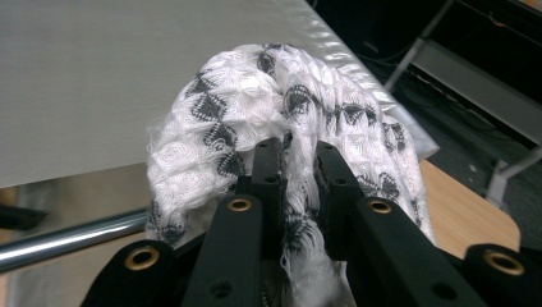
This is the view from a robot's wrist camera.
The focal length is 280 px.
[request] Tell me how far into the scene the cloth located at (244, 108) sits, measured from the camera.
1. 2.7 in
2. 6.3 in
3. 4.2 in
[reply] 3
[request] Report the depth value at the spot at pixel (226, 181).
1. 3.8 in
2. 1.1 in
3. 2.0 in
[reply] 1
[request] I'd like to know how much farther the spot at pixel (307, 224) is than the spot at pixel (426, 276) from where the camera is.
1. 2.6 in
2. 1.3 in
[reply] 2
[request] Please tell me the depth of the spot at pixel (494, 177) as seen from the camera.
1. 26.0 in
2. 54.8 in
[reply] 2
